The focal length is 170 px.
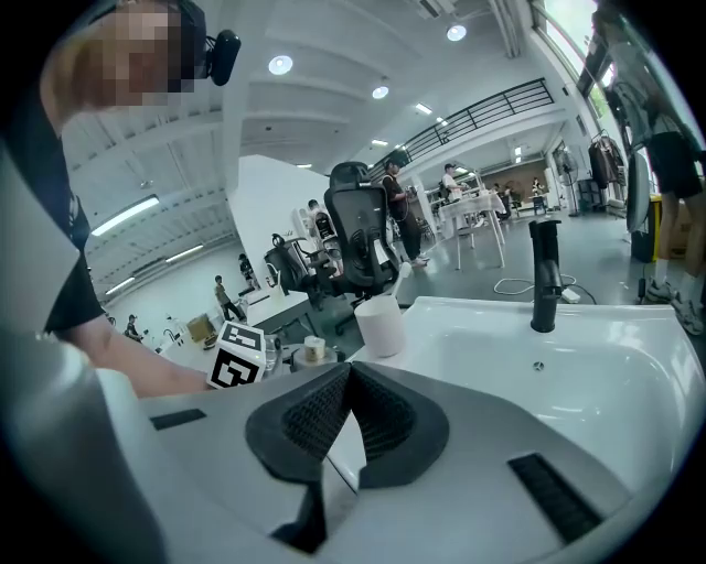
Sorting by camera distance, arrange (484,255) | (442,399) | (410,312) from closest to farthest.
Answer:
1. (442,399)
2. (410,312)
3. (484,255)

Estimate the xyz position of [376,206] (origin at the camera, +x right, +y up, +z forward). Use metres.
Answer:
(0.167, 0.497, 1.067)

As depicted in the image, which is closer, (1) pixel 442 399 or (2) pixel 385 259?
(1) pixel 442 399

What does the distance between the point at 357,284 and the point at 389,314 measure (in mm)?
730

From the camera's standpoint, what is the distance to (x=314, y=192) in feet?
13.291

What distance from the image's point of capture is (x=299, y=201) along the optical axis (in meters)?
3.678

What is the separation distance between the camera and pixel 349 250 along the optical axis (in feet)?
3.308

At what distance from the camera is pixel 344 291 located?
1113mm

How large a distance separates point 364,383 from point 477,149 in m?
6.371

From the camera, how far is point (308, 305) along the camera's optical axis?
1.061 m

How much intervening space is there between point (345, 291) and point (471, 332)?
34.54 inches

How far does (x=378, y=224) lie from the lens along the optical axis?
1.110 metres

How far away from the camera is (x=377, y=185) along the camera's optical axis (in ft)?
3.316

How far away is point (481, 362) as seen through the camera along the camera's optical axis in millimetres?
216

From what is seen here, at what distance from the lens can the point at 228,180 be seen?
6.649 feet

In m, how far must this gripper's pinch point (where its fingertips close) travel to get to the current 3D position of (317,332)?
1.065

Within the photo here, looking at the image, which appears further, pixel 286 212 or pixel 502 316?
pixel 286 212

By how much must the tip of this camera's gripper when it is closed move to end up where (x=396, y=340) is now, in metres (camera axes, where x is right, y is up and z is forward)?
(0.087, -0.058, 0.177)

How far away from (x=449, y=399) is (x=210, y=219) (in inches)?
204.25

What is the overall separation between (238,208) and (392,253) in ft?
9.642

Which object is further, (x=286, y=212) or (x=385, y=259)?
(x=286, y=212)

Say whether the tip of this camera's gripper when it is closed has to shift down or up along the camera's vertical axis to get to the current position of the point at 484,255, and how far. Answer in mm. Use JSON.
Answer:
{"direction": "up", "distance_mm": 386}

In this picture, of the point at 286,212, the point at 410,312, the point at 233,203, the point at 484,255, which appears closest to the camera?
the point at 410,312

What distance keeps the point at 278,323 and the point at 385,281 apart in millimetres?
723

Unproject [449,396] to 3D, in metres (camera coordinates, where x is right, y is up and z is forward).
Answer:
(0.048, -0.057, 0.064)

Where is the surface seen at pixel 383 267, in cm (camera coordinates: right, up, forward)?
(20.5, 8.2, 107.3)

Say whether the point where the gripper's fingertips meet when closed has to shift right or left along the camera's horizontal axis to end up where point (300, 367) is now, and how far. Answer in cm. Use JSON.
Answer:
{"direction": "left", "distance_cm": 6.7}
